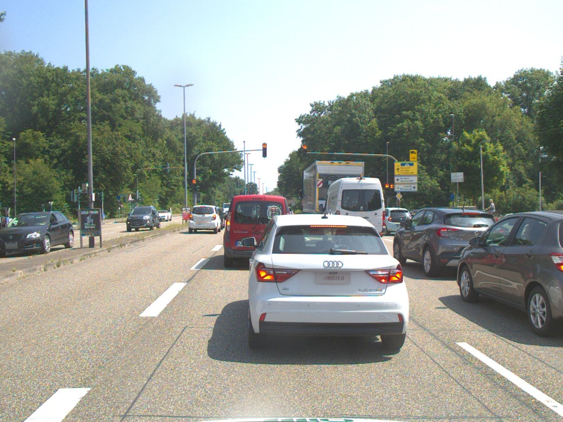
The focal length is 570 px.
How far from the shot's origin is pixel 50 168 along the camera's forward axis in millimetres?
75784

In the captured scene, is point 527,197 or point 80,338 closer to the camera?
point 80,338

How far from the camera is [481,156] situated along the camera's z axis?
43.2 metres

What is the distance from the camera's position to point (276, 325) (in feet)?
18.7

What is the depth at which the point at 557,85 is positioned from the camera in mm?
26575

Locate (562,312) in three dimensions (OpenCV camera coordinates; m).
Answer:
(3.31, 1.13, 6.71)

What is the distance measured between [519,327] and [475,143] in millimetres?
44119

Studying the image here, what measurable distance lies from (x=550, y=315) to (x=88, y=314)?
19.9ft

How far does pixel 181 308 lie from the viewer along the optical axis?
28.0 feet

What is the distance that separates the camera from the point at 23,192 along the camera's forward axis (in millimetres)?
73717

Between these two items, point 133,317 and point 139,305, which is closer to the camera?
point 133,317

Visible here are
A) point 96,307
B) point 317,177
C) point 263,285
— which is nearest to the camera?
point 263,285

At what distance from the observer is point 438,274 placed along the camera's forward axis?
42.6ft

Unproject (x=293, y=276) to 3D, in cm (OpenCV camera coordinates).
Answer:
(12, 64, 579)

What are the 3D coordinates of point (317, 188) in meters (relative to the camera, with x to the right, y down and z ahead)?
(1.92, -1.13, 30.16)

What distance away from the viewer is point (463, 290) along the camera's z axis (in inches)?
382

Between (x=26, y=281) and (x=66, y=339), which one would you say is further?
(x=26, y=281)

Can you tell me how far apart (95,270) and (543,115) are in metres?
22.2

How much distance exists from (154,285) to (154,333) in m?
4.30

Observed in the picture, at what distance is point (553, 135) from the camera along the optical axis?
25.4 m

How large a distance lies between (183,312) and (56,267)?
6.57 meters

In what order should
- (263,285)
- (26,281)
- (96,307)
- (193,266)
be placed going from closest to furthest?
(263,285) → (96,307) → (26,281) → (193,266)

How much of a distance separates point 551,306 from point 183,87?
39531mm
